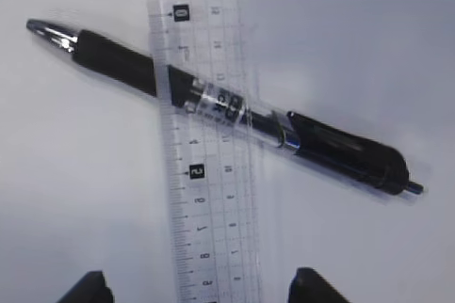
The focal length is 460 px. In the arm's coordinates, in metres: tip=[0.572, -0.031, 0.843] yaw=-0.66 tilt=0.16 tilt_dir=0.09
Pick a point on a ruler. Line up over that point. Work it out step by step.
Ruler: at (196, 29)
Spot straight below the gripper: (180, 223)
Gap right in the image ≈ 0.007 m
Gap up in the image ≈ 0.063 m
Image right, in the arm's axes = (cos(yaw), sin(yaw)) = (cos(-0.66), sin(-0.66)) = (0.790, -0.613)
Image up, in the arm's axes = (-sin(yaw), cos(yaw)) = (0.613, 0.790)
Move = gap right · image right + gap up · image up = 0.007 · (0.790, -0.613) + 0.063 · (0.613, 0.790) = (0.044, 0.045) m
Target = tip + move = (0.572, -0.031) + (0.044, 0.045) = (0.616, 0.014) m
Length of the move = √(0.044² + 0.045²) = 0.063 m
Lined up already (within 0.02 m)? 0.063 ≥ 0.02, so no
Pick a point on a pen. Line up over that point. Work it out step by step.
Pen: at (362, 159)
Spot straight below the gripper: (180, 223)
Gap right in the image ≈ 0.066 m
Gap up in the image ≈ 0.019 m
Image right, in the arm's axes = (cos(yaw), sin(yaw)) = (cos(-0.66), sin(-0.66)) = (0.790, -0.613)
Image up, in the arm's axes = (-sin(yaw), cos(yaw)) = (0.613, 0.790)
Move = gap right · image right + gap up · image up = 0.066 · (0.790, -0.613) + 0.019 · (0.613, 0.790) = (0.064, -0.025) m
Target = tip + move = (0.572, -0.031) + (0.064, -0.025) = (0.636, -0.056) m
Length of the move = √(0.064² + (-0.025)²) = 0.069 m
Lined up already (within 0.02 m)? 0.069 ≥ 0.02, so no
